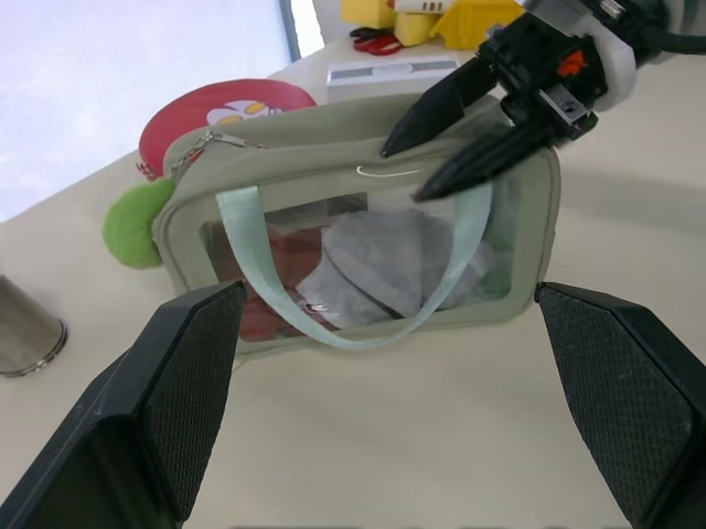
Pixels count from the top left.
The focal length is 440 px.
<question>depth check: the green plush keychain seen at x=134, y=223 beyond point x=512, y=250?
A. No
B. Yes</question>
<answer>A. No</answer>
<question>What distance separates point x=211, y=427 from the camera?
A. 8.0cm
B. 4.6cm</question>
<answer>A. 8.0cm</answer>
<question>Which one is farther, camera-wise: point x=56, y=139 or point x=265, y=148?
A. point x=56, y=139
B. point x=265, y=148</question>
<answer>A. point x=56, y=139</answer>
<question>Give me the range from the camera to point x=226, y=131.
A. 27.3cm
B. 17.8cm</question>
<answer>A. 27.3cm</answer>
<question>Work out which of point x=361, y=311 and point x=95, y=49 is closer to the camera.
A. point x=95, y=49
B. point x=361, y=311</question>
<answer>B. point x=361, y=311</answer>
